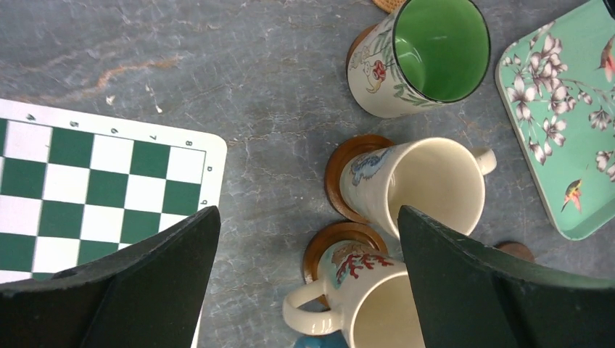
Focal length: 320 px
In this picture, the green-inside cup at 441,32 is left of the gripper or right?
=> right
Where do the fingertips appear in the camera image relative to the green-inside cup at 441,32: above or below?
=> below
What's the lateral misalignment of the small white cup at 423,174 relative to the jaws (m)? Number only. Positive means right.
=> +0.110
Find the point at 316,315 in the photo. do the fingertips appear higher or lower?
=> higher
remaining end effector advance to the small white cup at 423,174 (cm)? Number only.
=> 11.2
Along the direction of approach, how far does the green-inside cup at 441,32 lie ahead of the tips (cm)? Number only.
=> 22.6
